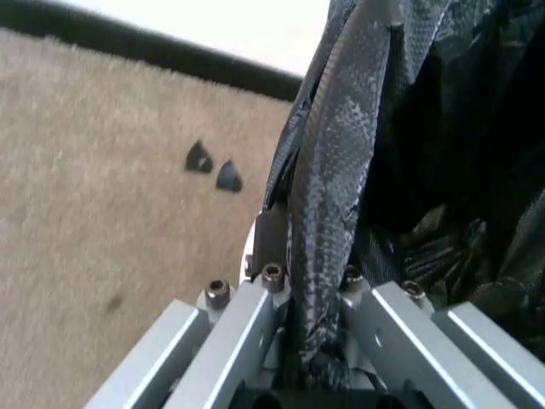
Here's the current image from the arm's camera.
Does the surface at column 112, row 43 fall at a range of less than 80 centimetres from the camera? yes
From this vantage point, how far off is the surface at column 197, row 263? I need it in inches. It's roughly 15.7 inches from the lens.
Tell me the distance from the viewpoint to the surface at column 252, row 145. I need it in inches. Its depth is about 20.3 inches.
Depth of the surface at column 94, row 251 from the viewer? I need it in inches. The camera is 13.7 inches from the surface at column 94, row 251.
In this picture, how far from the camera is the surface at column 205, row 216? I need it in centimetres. About 43.2 centimetres.
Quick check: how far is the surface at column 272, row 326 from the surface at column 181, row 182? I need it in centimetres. Roughly 37.6 centimetres in a straight line.
